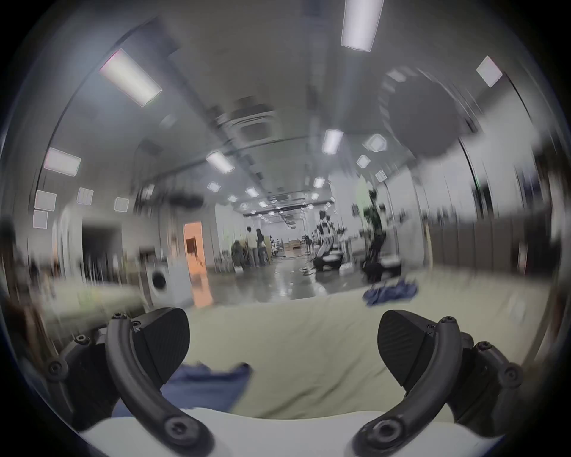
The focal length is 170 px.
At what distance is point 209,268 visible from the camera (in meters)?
6.456

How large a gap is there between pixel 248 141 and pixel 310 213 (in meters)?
4.066

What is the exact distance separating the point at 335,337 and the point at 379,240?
250.7cm

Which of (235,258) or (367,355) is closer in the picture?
(367,355)

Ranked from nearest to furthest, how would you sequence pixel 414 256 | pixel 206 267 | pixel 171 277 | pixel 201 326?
pixel 201 326 → pixel 171 277 → pixel 414 256 → pixel 206 267

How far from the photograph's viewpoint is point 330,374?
360mm

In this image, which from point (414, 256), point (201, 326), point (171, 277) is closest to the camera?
point (201, 326)

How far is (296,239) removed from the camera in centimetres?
690.9

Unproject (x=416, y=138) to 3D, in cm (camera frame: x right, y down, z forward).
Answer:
(123.4, -84.9, 111.9)

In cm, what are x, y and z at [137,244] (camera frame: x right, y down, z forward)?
(-595.6, 60.3, 507.5)

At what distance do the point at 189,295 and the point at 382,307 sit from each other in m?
3.027

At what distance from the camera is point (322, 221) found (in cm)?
430.9

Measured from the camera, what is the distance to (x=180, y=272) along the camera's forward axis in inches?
97.02

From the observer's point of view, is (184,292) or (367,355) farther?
(184,292)

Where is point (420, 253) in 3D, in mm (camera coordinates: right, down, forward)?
(2440, 432, 2404)

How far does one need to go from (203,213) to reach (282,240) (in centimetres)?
360.2

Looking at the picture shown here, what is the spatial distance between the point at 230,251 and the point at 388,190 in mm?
5817

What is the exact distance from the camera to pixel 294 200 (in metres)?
7.066

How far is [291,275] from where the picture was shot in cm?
415.1

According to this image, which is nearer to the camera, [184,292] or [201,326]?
[201,326]

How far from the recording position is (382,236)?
2.610 metres

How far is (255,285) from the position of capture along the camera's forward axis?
3594 millimetres

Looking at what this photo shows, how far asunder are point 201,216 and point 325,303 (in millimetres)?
7017
